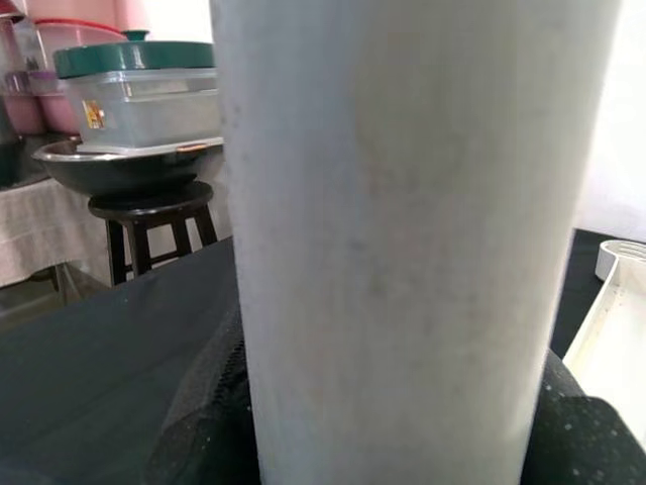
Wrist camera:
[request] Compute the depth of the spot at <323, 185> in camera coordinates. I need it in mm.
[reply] 50
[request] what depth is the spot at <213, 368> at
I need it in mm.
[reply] 67
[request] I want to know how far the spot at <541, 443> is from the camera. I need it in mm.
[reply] 61
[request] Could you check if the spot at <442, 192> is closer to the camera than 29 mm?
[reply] no
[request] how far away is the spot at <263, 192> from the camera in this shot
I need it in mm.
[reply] 55
